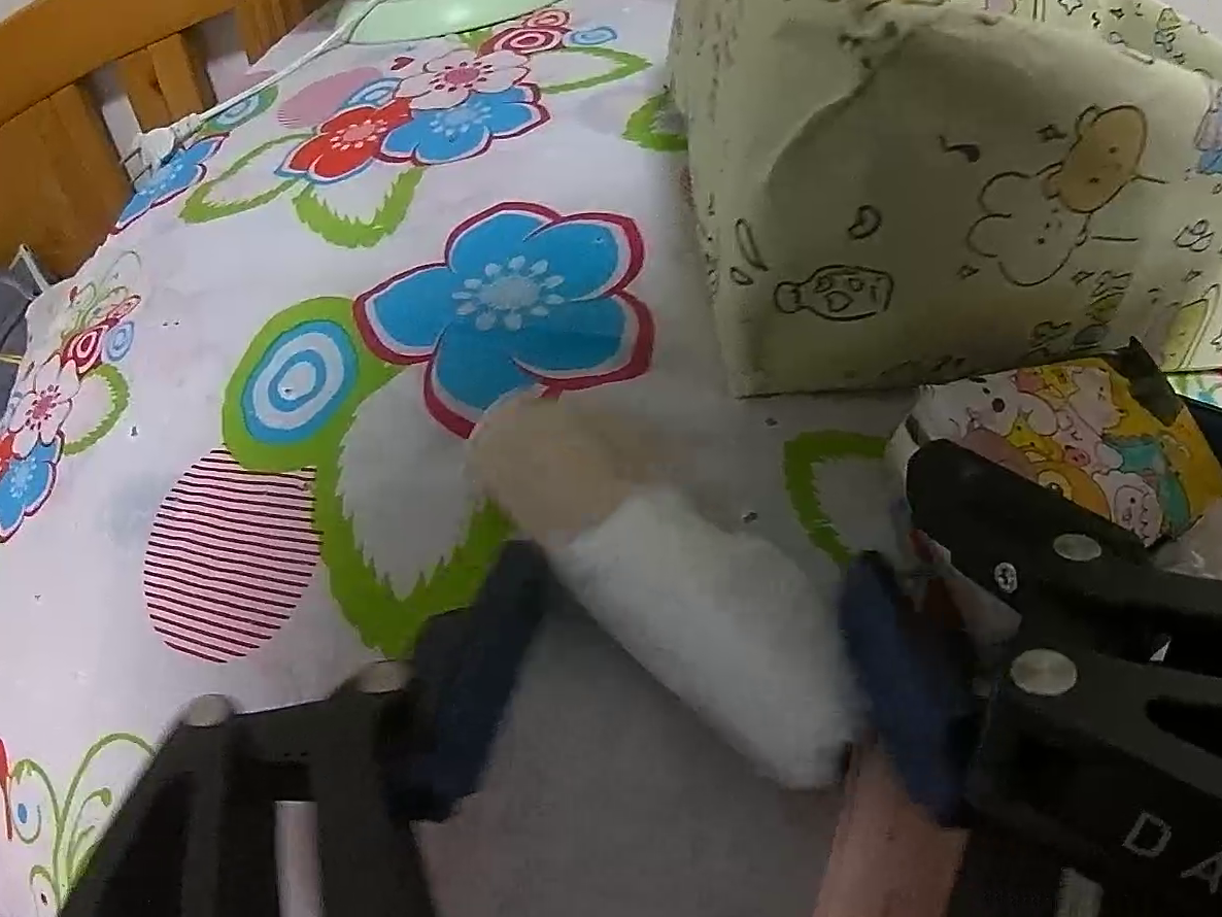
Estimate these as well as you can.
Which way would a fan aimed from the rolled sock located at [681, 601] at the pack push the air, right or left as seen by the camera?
right
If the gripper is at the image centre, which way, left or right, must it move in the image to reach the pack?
right
